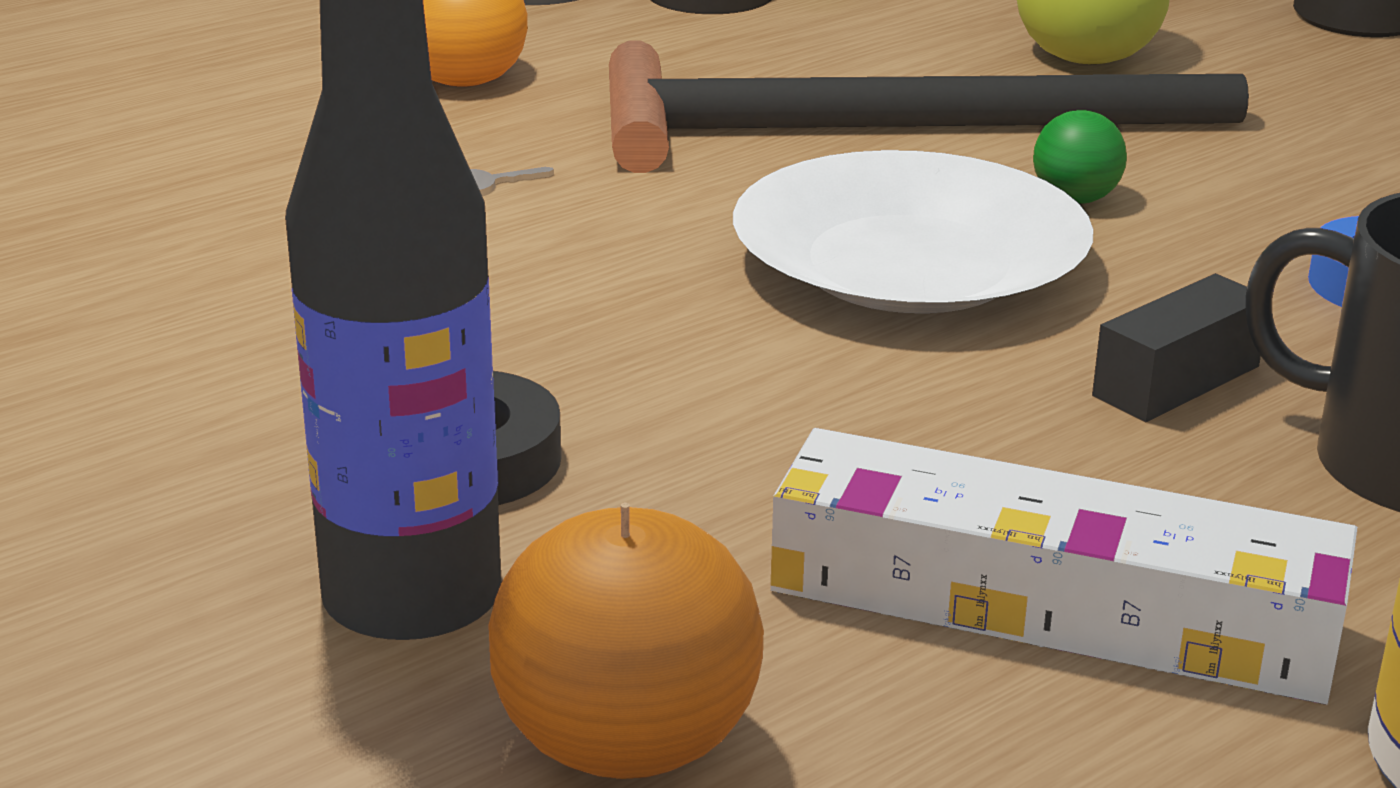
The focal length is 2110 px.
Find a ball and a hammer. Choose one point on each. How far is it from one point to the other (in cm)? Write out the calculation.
Ball: at (1081, 155), depth ~ 95.2 cm
Hammer: at (892, 101), depth ~ 104.1 cm
Gap across the image ~ 8.6 cm
Depth gap = 104.1 - 95.2 = 8.9 cm
Distance = sqrt(gap across the image**2 + depth gap**2) = sqrt(8.6**2 + 8.9**2) = 12.4 cm
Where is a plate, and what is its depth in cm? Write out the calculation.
Position in the image: (912, 229)
Edges: (737, 232), (1092, 232)
Apparent size = 1092 - 737 = 355 px
Real size ~ 15.3 cm
Depth = focal length * real size / apparent size = 2110 * 15.3 / 355 = 90.9 cm
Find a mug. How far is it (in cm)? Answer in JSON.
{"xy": [1360, 348], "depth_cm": 74.3}
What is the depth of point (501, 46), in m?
1.07
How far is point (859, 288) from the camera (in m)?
0.89
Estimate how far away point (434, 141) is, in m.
0.61
